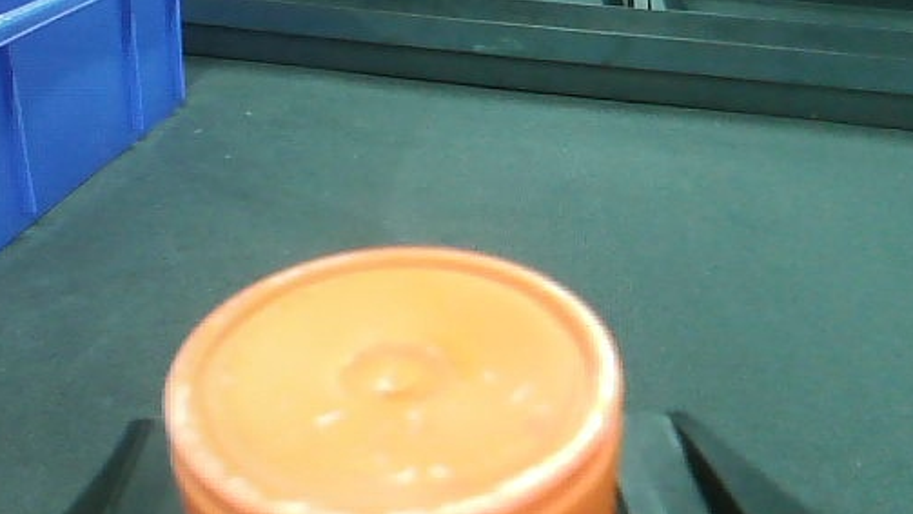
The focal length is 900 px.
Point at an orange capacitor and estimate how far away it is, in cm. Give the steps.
Location: (394, 444)
Edges: (173, 471), (619, 471)
Apparent size = 619 - 173 = 446 px
True size ≈ 4.1 cm
Distance from the camera = focal length × true size / apparent size = 900 × 4.1 / 446 = 8.3 cm
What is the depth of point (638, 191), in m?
0.836
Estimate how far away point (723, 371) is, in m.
0.598
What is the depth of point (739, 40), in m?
1.078
